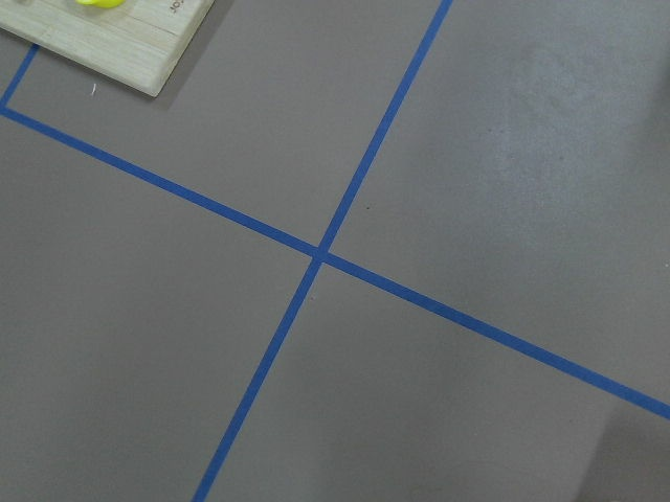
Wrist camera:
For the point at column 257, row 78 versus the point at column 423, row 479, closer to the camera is the point at column 423, row 479.
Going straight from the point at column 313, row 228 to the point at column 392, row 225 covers 0.071 metres.
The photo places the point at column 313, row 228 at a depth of 0.442 metres.
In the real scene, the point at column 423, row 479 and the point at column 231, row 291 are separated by 0.227 metres, point to point.
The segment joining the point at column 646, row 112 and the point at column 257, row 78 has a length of 0.358 metres.
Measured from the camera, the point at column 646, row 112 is 0.419 metres away.
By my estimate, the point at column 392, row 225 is 0.432 metres from the camera.
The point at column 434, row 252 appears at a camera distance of 0.422 metres.
